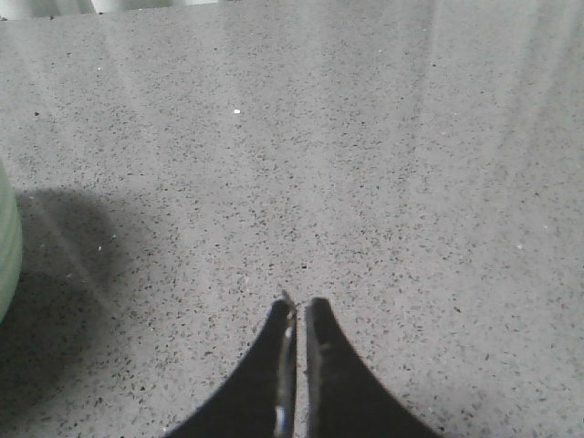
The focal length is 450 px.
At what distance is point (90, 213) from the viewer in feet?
1.051

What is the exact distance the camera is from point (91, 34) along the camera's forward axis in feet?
1.761

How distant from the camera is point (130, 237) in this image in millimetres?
301

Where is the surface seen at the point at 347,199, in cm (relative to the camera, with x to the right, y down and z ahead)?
(3.6, -0.7, 31.0)

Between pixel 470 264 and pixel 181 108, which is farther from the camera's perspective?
pixel 181 108

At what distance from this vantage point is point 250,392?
7.3cm

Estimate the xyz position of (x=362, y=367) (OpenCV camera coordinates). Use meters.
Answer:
(0.012, 0.029, 0.081)

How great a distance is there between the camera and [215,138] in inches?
14.68

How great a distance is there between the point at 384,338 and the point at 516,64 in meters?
0.312

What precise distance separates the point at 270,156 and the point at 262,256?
0.100m

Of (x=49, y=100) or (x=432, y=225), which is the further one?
(x=49, y=100)

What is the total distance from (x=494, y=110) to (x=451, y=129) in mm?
44

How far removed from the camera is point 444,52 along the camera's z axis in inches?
17.40

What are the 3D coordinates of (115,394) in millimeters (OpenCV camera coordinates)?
(-90, 93, 226)

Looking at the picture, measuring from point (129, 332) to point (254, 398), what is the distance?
202mm

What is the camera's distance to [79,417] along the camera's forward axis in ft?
0.718

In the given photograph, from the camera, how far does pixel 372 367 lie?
8.87 inches

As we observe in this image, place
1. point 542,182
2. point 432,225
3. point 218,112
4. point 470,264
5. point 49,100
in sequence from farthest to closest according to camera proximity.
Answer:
point 49,100, point 218,112, point 542,182, point 432,225, point 470,264

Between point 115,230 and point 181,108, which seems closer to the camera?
point 115,230

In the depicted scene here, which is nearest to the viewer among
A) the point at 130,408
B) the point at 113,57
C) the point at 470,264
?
the point at 130,408

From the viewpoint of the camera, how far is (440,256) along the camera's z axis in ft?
0.885

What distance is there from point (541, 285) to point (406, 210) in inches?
3.51

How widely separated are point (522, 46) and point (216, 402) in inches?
18.62
